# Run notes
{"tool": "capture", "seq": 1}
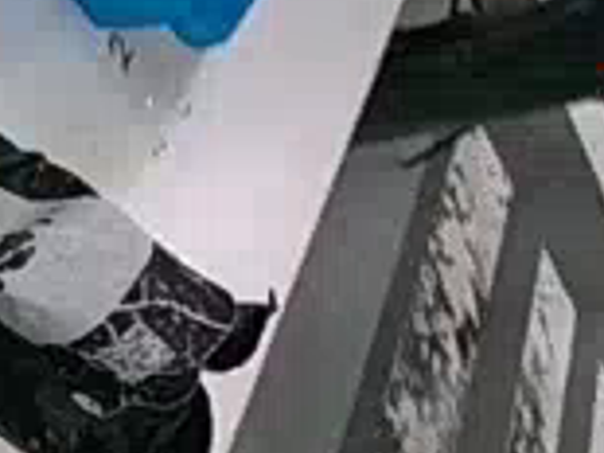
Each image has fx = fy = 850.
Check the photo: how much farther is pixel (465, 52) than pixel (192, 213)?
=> That's about 1.14 meters.
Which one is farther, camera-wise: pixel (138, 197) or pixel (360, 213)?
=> Pixel (360, 213).
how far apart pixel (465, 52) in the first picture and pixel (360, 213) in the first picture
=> Roughly 0.71 meters in a straight line.
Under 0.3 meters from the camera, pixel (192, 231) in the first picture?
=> no
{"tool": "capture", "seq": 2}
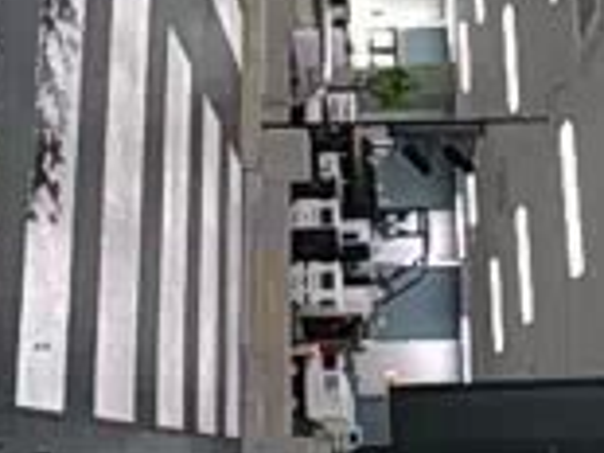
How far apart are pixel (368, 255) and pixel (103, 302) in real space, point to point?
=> About 7.22 meters.
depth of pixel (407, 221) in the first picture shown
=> About 2.46 meters.
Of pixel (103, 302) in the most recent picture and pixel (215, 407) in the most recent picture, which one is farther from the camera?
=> Probably pixel (215, 407) in the most recent picture.
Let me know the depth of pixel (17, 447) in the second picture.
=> The camera is 2.63 meters from pixel (17, 447) in the second picture.
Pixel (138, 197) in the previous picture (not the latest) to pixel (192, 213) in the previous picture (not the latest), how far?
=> About 0.04 meters, straight-line.
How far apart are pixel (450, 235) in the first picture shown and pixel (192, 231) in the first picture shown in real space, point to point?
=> Somewhere around 2.20 meters.
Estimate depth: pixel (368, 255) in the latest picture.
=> It's 10.53 meters away.
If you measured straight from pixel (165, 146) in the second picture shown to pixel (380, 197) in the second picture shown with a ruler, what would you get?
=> Close to 6.08 meters.
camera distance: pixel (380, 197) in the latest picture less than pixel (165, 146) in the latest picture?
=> no
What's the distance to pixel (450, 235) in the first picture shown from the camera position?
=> Estimated at 2.64 meters.
